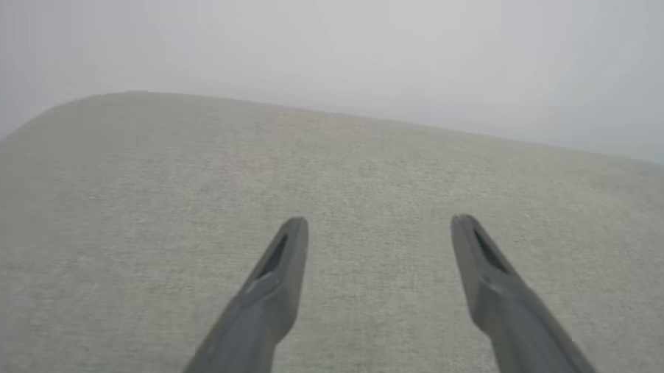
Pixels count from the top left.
what depth is pixel <297, 74> at
(Unit: centimeters) Format: JSON -> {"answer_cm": 55.3}
In this picture, how far from the camera is pixel <554, 165>? (Unit: centimeters) Format: JSON -> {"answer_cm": 34.8}
How far does pixel <232, 129> lie from the point of view of this shot? (Unit: centimeters) Format: JSON -> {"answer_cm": 35.7}
Between pixel <204, 237> and pixel <126, 169>, what's closest to the camera? Format: JSON -> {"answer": "pixel <204, 237>"}
How far away from the viewer does pixel <291, 168> sit? (Unit: centimeters) Format: JSON -> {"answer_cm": 30.5}
